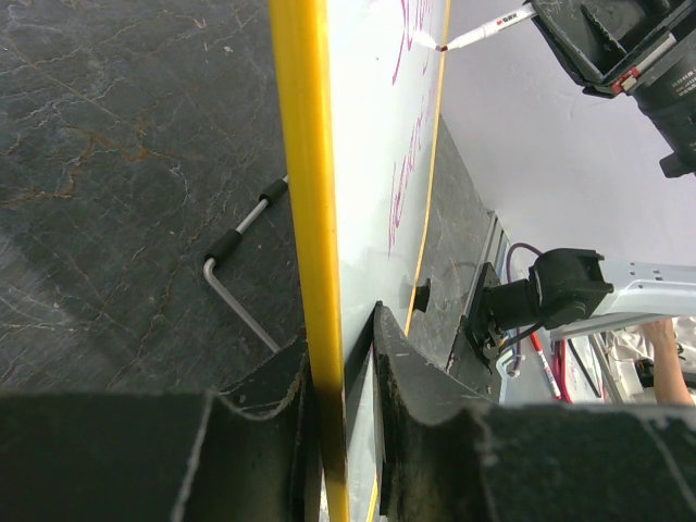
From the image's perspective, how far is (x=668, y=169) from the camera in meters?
0.383

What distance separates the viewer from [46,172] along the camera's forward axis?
7.33 inches

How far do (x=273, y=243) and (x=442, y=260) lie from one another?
29.8 cm

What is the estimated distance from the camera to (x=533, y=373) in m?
0.701

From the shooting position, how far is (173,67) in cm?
26.7

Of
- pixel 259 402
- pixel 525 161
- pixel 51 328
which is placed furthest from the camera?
pixel 525 161

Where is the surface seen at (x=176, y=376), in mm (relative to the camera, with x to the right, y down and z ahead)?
(-86, 56, 205)

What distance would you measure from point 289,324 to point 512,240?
68.6 cm

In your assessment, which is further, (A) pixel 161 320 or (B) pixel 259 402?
(A) pixel 161 320

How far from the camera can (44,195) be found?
0.182 m

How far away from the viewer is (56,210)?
0.604ft

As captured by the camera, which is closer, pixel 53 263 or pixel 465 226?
pixel 53 263

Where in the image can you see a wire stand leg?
(227, 243)

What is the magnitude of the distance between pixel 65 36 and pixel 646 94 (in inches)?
15.59

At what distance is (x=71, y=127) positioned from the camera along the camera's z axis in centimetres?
20.1

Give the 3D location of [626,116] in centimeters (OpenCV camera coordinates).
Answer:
(44.6, -23.8, 69.1)

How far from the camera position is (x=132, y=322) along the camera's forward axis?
196mm

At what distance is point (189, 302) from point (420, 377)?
0.550 ft
